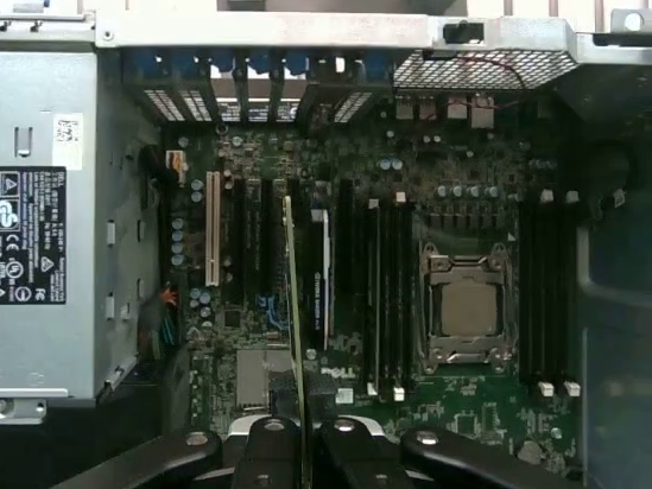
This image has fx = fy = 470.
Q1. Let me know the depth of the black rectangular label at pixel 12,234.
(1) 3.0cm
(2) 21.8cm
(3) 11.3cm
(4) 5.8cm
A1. 2

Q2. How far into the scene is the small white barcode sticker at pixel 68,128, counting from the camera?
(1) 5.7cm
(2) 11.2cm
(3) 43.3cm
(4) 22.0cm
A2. 4

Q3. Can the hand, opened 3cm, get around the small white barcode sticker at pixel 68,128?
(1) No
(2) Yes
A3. 2

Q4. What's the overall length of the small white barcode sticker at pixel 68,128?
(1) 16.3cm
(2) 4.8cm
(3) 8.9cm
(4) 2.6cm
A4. 4

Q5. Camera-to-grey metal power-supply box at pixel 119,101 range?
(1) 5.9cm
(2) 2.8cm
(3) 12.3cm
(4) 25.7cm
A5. 4

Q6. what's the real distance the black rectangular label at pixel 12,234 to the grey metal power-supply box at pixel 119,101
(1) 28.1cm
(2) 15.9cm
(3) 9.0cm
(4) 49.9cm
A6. 3

